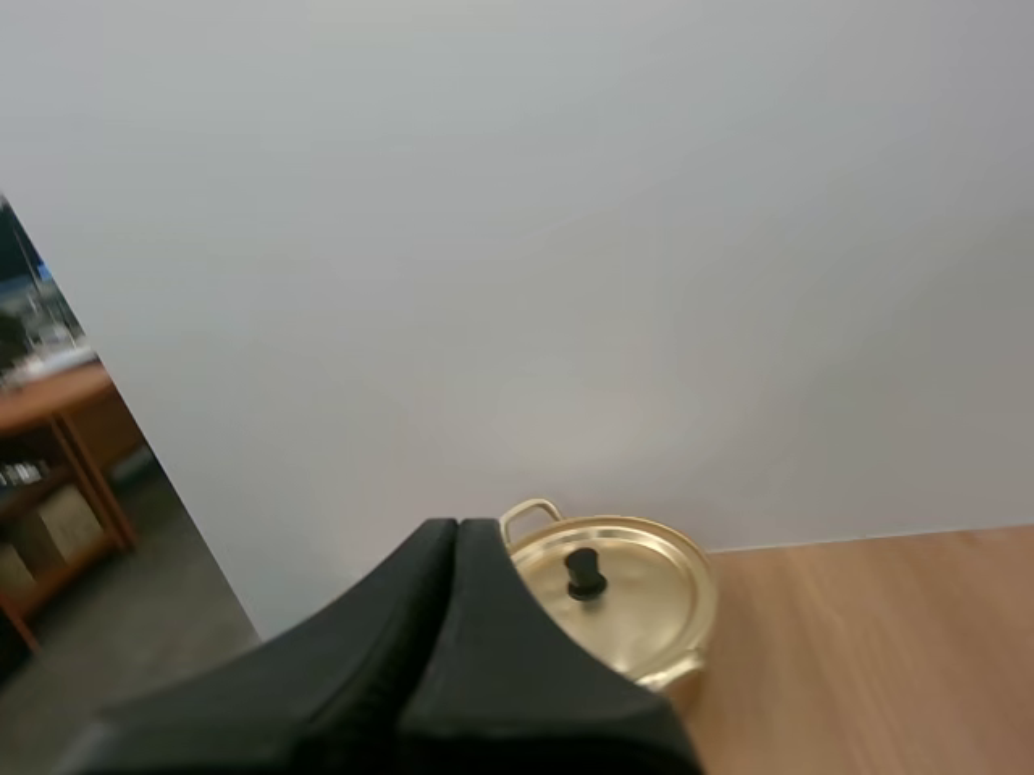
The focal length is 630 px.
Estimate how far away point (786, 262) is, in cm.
42.5
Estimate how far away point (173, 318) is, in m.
0.51
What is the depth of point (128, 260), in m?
0.49
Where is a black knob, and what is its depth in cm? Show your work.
Location: (582, 572)
Endpoints: (582, 547), (588, 599)
Size in the image = √((588 − 582)² + (599 − 547)²) = 52 px
Physical size ≈ 3.3 cm
Depth = focal length × physical size / size in the image = 630 × 3.3 / 52 = 40.0 cm
